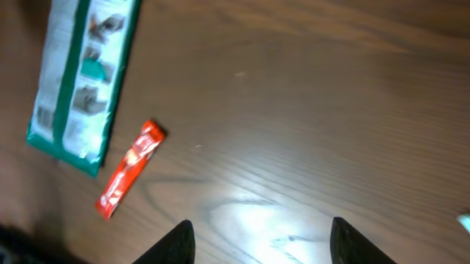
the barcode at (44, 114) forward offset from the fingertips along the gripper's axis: 0.28 metres.
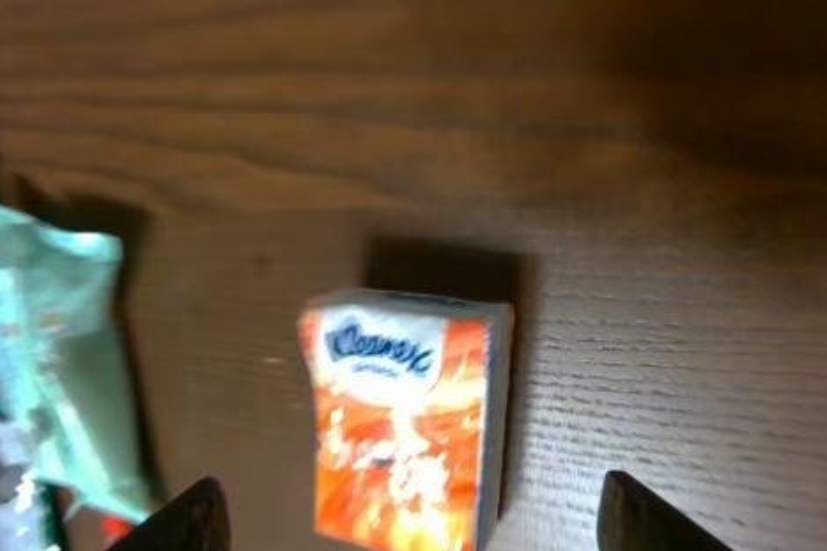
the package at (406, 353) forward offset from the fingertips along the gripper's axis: 0.05 metres.
